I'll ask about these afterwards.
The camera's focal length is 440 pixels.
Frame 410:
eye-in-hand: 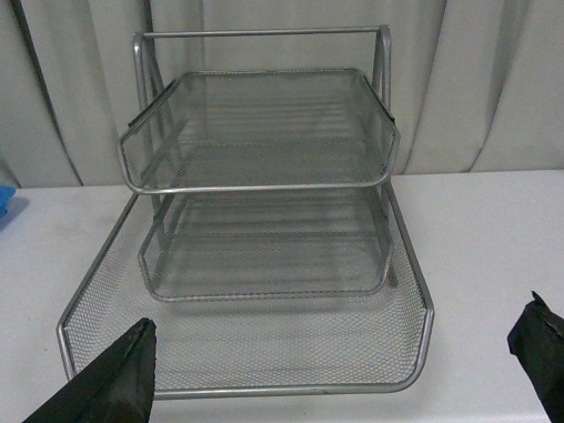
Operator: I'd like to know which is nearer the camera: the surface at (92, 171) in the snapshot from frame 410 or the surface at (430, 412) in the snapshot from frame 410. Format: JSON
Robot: {"result": "surface at (430, 412) in the snapshot from frame 410"}
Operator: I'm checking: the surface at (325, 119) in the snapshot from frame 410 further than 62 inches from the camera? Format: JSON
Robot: {"result": false}
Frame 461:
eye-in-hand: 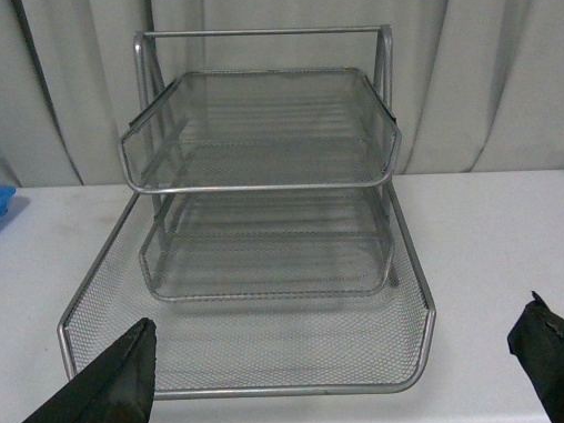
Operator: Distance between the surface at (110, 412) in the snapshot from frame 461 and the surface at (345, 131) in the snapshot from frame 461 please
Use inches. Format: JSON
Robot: {"result_in": 26.7}
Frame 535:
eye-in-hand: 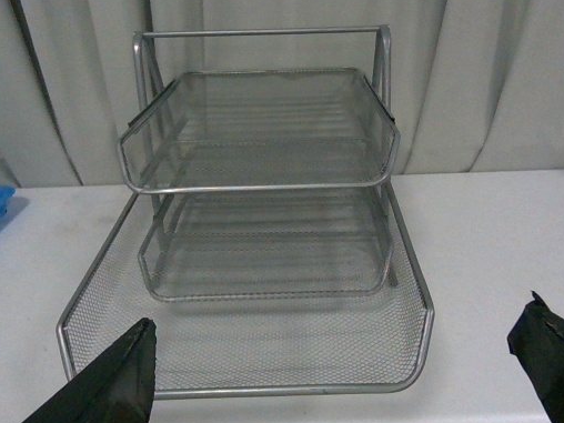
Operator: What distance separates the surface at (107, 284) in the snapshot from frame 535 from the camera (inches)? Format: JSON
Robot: {"result_in": 14.1}
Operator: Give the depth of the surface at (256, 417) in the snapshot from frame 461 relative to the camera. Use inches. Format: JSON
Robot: {"result_in": 14.6}
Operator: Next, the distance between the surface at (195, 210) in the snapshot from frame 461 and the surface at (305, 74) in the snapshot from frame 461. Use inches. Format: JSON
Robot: {"result_in": 10.4}
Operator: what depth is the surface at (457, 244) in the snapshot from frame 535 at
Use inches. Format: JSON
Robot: {"result_in": 23.1}
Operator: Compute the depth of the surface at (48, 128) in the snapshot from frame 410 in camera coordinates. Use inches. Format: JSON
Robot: {"result_in": 27.7}
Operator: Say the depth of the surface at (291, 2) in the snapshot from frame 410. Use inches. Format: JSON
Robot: {"result_in": 24.5}
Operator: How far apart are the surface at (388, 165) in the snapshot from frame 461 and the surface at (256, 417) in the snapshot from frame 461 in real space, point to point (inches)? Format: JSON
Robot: {"result_in": 9.7}
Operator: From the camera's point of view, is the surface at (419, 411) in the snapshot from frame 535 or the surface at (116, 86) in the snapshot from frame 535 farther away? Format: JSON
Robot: {"result": "surface at (116, 86) in the snapshot from frame 535"}
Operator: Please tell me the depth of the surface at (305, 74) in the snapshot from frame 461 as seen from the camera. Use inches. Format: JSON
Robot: {"result_in": 26.5}
